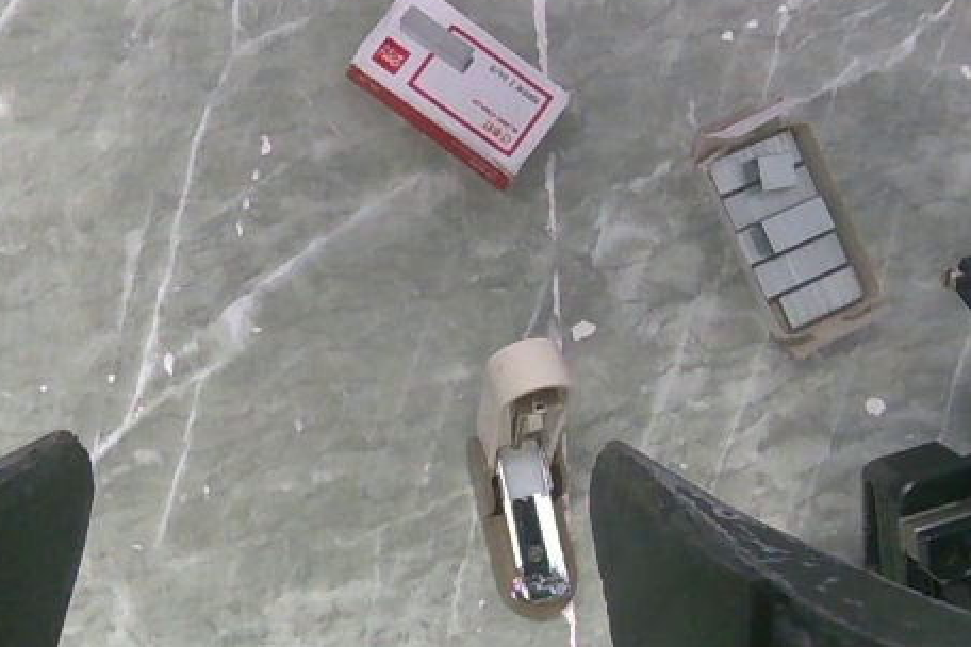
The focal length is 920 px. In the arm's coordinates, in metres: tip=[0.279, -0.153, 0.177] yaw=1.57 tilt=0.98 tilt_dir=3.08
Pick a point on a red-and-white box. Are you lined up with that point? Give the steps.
Red-and-white box: pixel (467, 92)
Where the gripper would land if it went straight down: (311, 442)
Error right in the picture ≈ 0.050 m
Error up in the picture ≈ 0.118 m
Picture right, in the arm's axes = (cos(yaw), sin(yaw)) = (cos(1.57), sin(1.57)) = (0.001, 1.000)
Picture up, in the arm's axes = (-sin(yaw), cos(yaw)) = (-1.000, 0.001)
Move = error right × picture right + error up × picture up = 0.050 × (0.001, 1.000) + 0.118 × (-1.000, 0.001) = (-0.118, 0.050) m
Target = tip + move = (0.279, -0.153) + (-0.118, 0.050) = (0.161, -0.103) m
Distance to move = √((-0.118)² + 0.050²) = 0.128 m
Lined up (within 0.02 m)? 0.128 ≥ 0.02, so no
